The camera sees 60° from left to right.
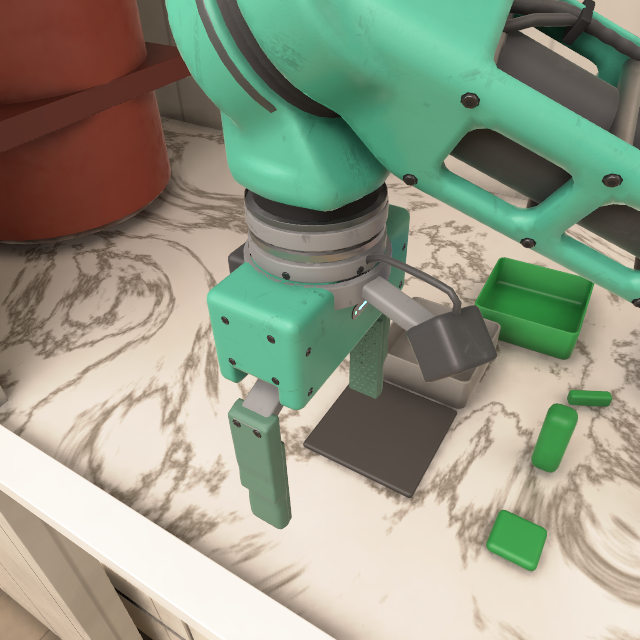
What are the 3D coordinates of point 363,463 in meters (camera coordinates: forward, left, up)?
(0.631, -0.049, -0.162)

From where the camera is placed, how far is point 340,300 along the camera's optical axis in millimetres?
242

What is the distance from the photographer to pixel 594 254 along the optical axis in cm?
21.6

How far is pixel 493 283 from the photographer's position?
0.876m

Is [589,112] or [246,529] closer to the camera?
[589,112]

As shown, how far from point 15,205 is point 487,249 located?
806 mm

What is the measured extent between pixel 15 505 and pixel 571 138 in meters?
0.865

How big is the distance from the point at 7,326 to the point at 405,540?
2.163ft

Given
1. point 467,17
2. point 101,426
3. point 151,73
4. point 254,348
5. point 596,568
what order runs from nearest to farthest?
point 467,17
point 254,348
point 596,568
point 101,426
point 151,73

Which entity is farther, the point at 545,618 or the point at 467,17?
the point at 545,618

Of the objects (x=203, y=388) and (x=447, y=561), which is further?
(x=203, y=388)

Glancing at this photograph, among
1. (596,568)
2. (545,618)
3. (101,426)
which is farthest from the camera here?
(101,426)

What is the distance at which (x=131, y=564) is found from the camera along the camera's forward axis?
52.4 cm

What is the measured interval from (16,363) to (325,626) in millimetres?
554

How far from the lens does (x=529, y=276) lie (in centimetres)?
86.4

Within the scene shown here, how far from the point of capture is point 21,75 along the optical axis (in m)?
0.822

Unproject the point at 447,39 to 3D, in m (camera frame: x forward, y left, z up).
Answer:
(0.165, -0.038, 0.083)

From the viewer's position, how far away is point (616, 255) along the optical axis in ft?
3.128

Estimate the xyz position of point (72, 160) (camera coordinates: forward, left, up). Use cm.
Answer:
(92.3, 40.9, 26.3)

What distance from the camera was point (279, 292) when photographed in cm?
23.5

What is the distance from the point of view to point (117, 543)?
541mm

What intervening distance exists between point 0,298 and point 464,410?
738 millimetres

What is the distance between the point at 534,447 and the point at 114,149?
0.812m
